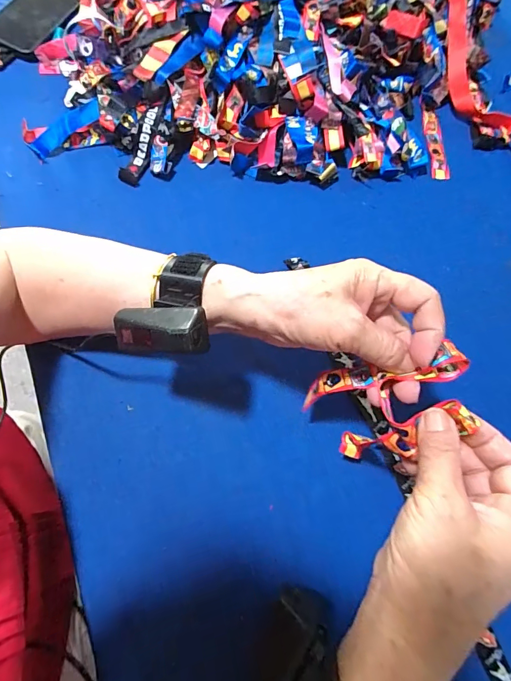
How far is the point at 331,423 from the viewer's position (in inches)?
14.44

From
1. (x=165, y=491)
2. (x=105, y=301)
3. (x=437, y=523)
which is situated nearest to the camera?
(x=437, y=523)

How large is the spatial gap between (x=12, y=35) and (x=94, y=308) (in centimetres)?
43.9

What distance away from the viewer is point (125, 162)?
1.397 ft

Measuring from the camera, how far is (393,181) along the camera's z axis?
46.3 cm

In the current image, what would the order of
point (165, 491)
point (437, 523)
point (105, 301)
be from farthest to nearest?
point (165, 491)
point (105, 301)
point (437, 523)

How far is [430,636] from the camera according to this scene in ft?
0.692

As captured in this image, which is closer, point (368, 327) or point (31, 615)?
point (368, 327)

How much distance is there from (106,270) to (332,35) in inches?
16.09

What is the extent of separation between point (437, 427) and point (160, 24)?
497 millimetres

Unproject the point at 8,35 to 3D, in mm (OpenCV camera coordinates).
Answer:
(-320, -395, 442)

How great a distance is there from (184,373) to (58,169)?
0.947 ft

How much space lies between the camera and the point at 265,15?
0.405 m

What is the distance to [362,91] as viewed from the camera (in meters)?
0.458

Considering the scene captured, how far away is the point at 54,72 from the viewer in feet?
1.488

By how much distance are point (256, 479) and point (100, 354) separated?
184mm

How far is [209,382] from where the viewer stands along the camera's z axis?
0.368 m

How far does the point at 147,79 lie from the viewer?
0.413 meters

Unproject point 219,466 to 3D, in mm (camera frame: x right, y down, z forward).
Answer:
(-34, 109, 344)

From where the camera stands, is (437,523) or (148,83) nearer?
(437,523)

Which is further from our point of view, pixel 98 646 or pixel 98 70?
pixel 98 70

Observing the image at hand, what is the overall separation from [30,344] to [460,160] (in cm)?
54.3

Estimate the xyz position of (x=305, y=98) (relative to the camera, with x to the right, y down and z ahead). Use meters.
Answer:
(0.054, -0.269, 0.407)
